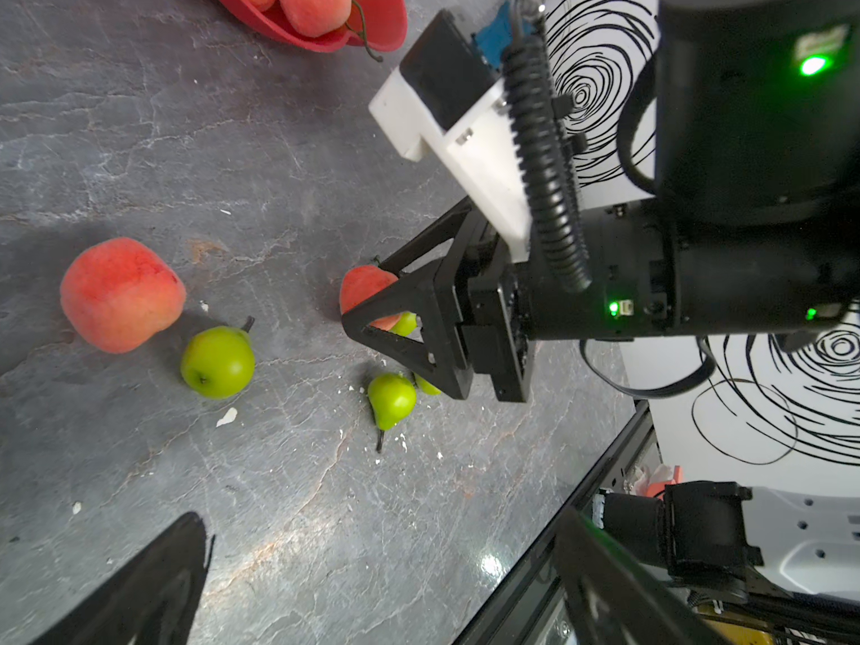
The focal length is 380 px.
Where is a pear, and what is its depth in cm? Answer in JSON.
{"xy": [218, 362], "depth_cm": 16.8}
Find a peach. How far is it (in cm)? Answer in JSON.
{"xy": [360, 285], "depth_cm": 23.2}
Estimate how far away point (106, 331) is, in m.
0.141
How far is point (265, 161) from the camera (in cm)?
23.6
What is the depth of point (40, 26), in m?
0.171
